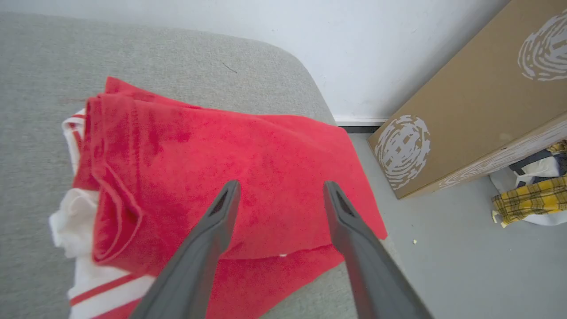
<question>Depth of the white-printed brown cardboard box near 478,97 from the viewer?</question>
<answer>I'd estimate 44.9 centimeters.</answer>
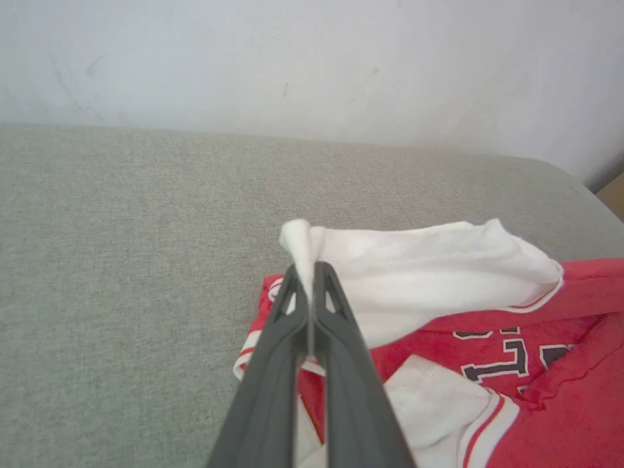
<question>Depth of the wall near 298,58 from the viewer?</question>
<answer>I'd estimate 41.0 centimeters.</answer>
